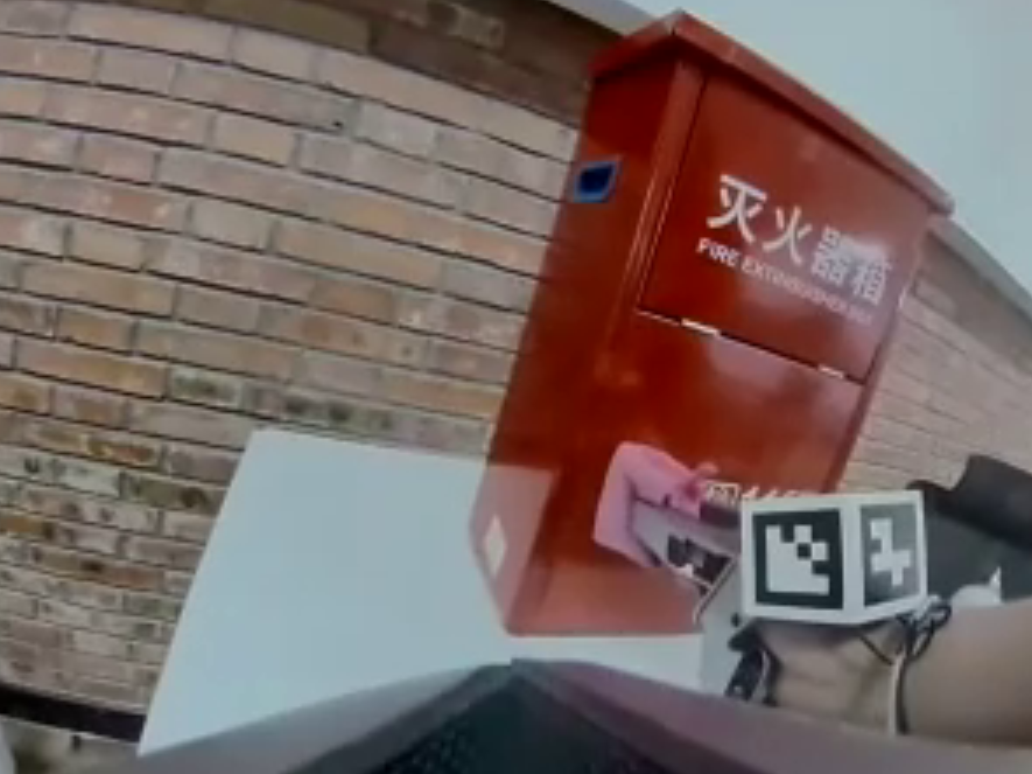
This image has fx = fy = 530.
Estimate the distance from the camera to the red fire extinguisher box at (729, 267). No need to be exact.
40 cm.
